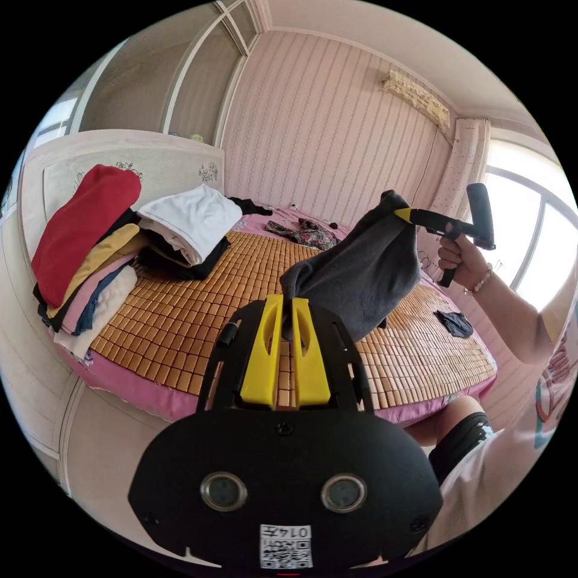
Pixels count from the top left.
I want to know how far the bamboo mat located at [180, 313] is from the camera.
Approximately 40.4 centimetres
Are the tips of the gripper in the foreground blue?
No, they are yellow.
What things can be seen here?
A bed, a mat, clothes, grippers, a person's arm, a window and curtains.
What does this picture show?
Someone is using hand-held grippers to handle a dark piece of fabric over a bed, where folded clothes are stacked on a mat.
